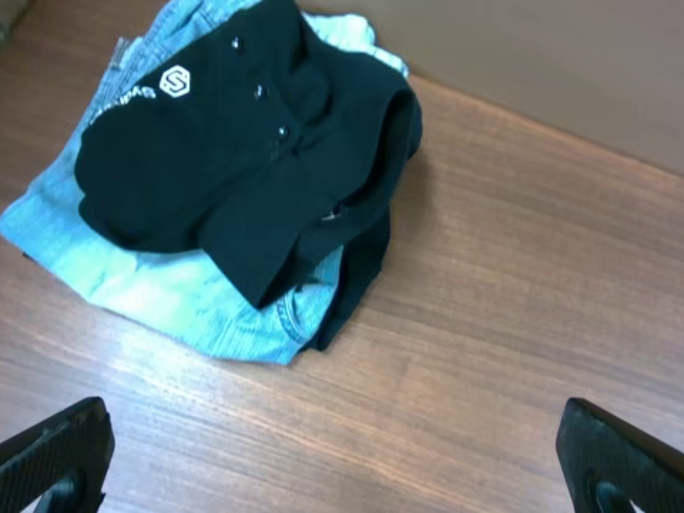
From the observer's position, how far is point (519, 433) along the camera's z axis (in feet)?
1.279

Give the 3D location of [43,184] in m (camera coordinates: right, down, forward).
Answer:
(-0.225, -0.054, 0.344)

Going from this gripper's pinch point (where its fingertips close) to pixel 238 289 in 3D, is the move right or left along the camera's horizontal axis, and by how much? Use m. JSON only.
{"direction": "left", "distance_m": 0.072}

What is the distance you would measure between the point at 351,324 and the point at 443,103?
0.250 meters

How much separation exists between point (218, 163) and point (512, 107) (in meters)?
0.314

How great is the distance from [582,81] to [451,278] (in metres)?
0.213

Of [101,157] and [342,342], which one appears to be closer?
[101,157]

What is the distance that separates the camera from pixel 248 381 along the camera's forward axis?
379mm

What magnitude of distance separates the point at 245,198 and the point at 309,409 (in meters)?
0.178

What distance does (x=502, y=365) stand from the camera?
0.406 metres

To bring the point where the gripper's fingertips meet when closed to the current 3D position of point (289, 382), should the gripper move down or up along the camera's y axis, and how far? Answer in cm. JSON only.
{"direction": "down", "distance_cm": 7.1}

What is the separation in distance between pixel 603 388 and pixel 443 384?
0.146 m

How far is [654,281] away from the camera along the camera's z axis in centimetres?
44.5

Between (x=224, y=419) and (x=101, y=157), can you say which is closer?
(x=101, y=157)

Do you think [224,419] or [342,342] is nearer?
[224,419]

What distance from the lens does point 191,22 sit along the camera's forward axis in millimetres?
406

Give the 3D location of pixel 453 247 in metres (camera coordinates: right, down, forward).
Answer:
(0.104, -0.009, 0.433)

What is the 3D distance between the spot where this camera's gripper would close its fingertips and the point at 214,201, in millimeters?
263

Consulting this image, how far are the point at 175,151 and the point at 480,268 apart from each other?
0.923 feet

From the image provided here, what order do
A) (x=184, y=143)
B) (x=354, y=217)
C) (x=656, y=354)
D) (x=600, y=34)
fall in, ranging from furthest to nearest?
(x=656, y=354)
(x=600, y=34)
(x=184, y=143)
(x=354, y=217)

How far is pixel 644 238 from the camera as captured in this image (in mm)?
458

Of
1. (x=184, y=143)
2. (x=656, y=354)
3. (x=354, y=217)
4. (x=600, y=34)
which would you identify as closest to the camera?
(x=354, y=217)

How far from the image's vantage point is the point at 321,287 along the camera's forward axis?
35.3 cm

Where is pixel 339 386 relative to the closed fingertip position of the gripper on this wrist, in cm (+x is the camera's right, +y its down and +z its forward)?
(0.0, 7.5, 29.0)

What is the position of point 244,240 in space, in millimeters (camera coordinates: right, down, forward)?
(-69, -11, 325)

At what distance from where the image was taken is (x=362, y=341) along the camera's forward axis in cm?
39.9

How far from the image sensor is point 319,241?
1.019ft
